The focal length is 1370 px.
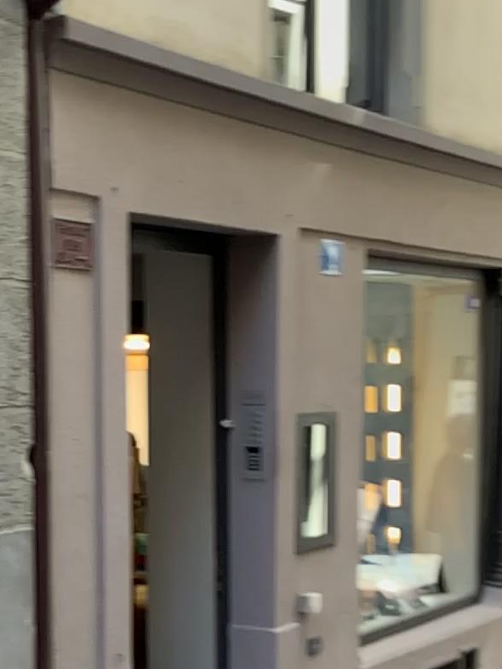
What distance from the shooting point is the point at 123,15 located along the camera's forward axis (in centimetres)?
499

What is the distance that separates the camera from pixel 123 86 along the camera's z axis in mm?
5030

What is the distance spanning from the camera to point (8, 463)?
4.45 m

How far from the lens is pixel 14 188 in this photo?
14.9ft
